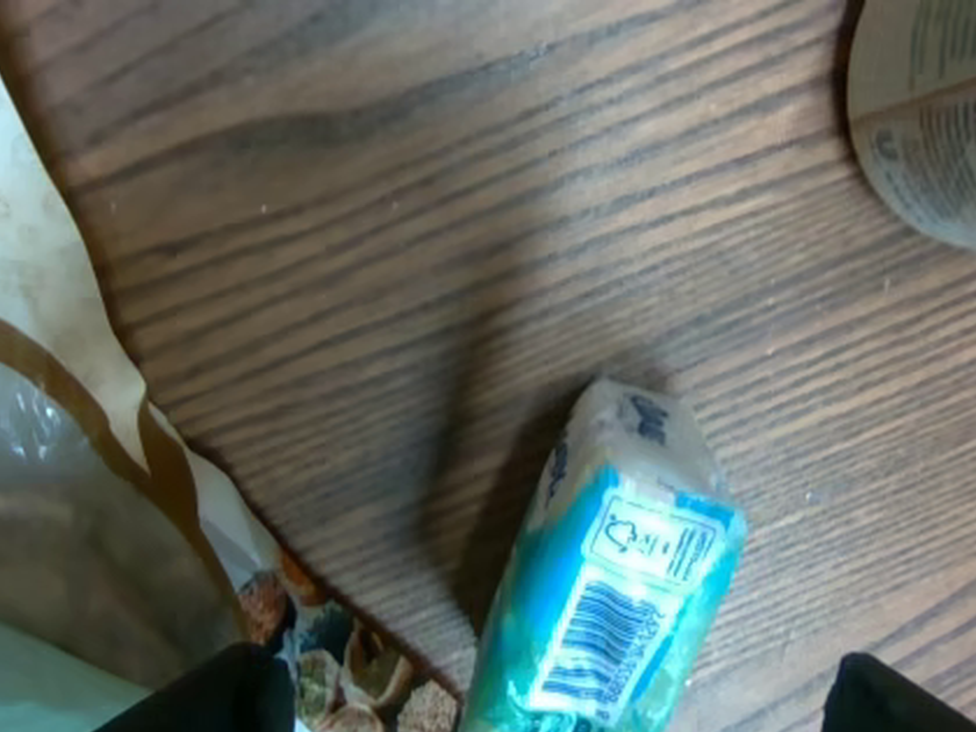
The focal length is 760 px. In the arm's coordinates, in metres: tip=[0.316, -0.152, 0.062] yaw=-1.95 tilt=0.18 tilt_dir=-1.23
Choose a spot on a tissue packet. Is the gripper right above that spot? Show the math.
Tissue packet: at (628, 547)
Going straight down, the gripper lands at: (524, 583)
Error right in the image ≈ 0.016 m
Error up in the image ≈ 0.009 m
Image right, in the arm's axes = (cos(yaw), sin(yaw)) = (cos(-1.95), sin(-1.95)) = (-0.370, -0.929)
Image up, in the arm's axes = (-sin(yaw), cos(yaw)) = (0.929, -0.370)
Move = error right × image right + error up × image up = 0.016 × (-0.370, -0.929) + 0.009 × (0.929, -0.370) = (0.002, -0.018) m
New position = tip + move = (0.316, -0.152) + (0.002, -0.018) = (0.318, -0.170) m
Length of the move = √(0.002² + (-0.018)²) = 0.018 m
Lined up (within 0.02 m)? 0.018 < 0.02, so yes
